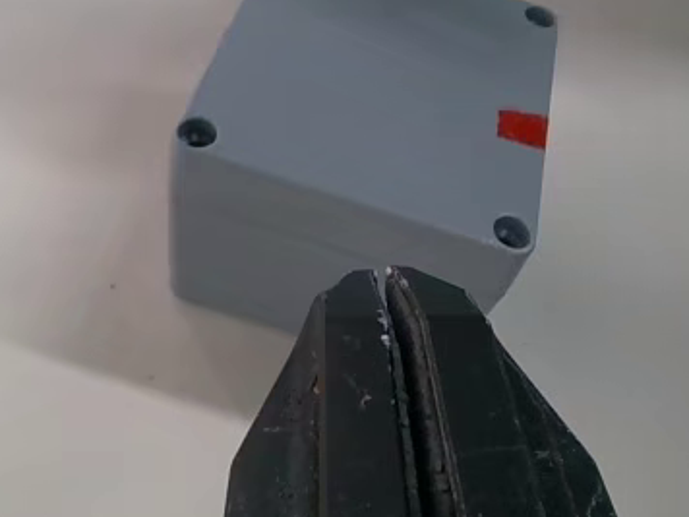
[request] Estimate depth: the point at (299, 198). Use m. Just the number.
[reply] 0.145
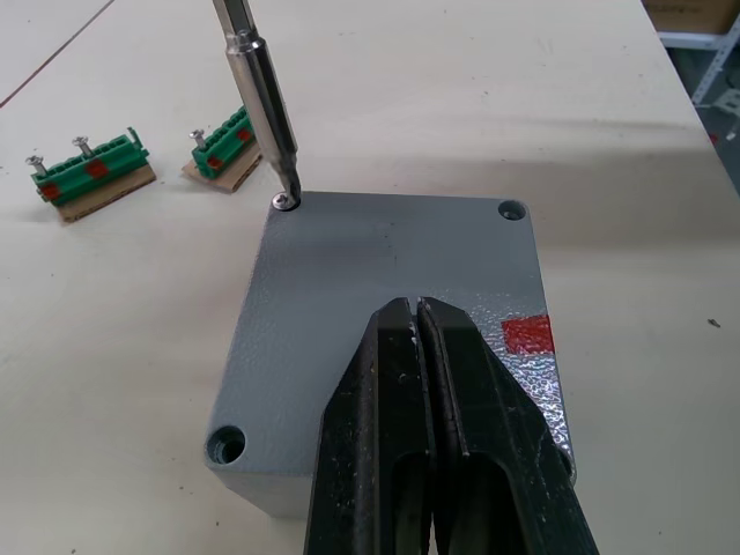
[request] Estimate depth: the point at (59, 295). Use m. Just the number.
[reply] 0.182
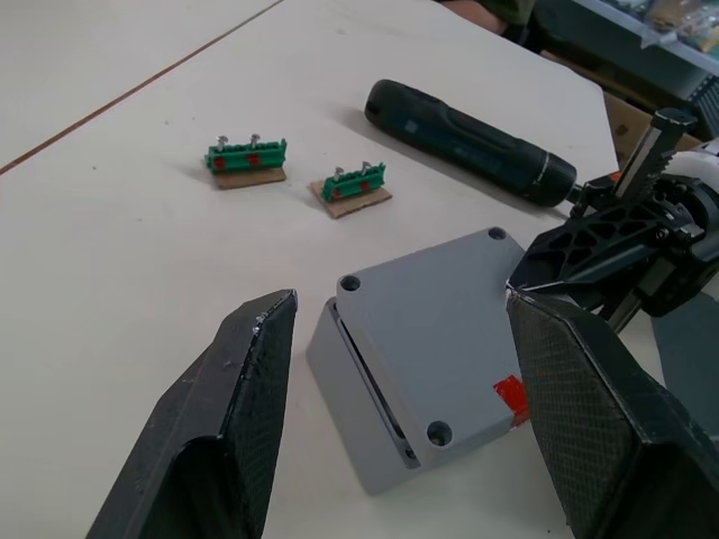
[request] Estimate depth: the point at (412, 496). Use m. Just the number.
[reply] 0.182
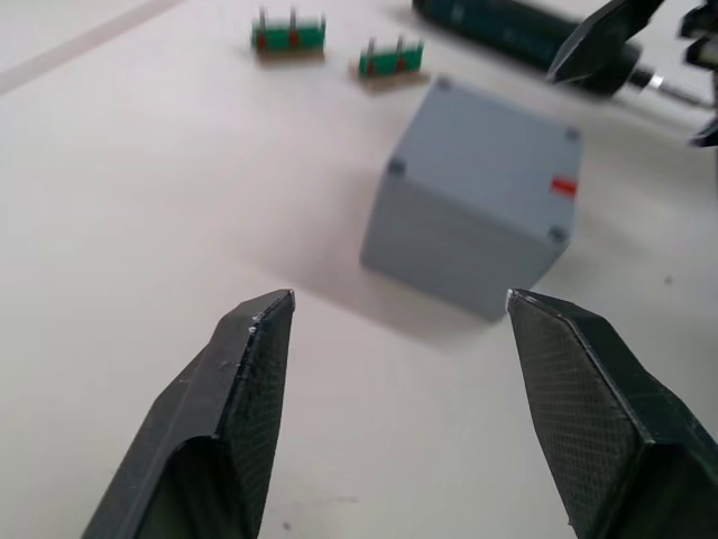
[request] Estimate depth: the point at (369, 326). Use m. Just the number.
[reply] 0.186
